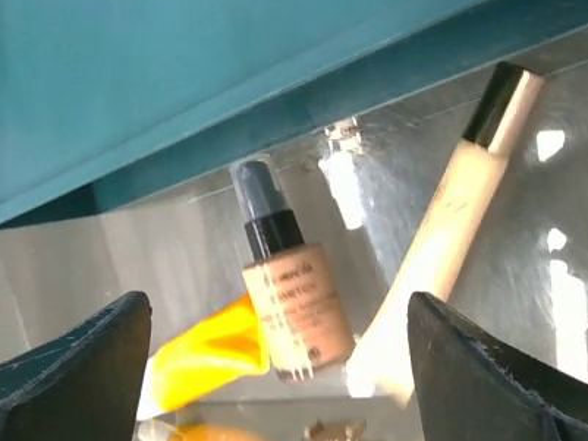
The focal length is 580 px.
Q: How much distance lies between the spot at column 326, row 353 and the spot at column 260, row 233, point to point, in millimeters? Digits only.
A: 58
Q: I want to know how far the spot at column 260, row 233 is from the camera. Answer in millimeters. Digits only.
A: 250
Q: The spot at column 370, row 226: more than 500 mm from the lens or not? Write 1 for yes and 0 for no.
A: 0
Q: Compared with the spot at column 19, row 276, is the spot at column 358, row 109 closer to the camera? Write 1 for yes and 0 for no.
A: 1
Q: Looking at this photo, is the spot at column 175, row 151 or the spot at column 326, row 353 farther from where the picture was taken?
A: spot at column 175, row 151
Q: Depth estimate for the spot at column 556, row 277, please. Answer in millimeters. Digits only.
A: 286
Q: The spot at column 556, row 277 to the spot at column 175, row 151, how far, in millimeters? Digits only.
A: 209
